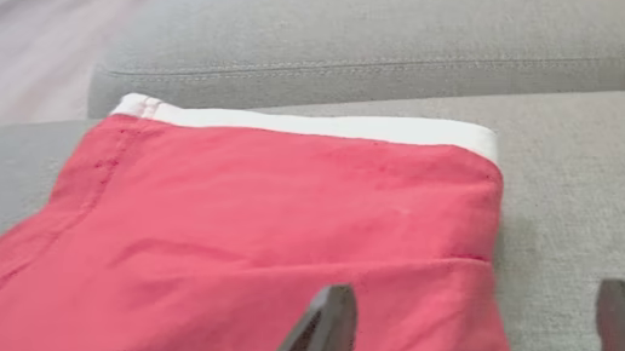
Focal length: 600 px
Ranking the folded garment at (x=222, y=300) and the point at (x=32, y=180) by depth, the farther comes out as the point at (x=32, y=180).
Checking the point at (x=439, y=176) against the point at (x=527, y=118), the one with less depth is the point at (x=439, y=176).
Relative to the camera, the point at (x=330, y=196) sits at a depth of 0.203 m.
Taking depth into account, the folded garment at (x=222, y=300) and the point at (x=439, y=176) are 0.086 m apart.
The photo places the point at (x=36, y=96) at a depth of 1.448 m.
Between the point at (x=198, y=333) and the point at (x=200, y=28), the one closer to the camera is the point at (x=198, y=333).
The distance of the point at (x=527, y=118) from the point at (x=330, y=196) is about 0.160 m.
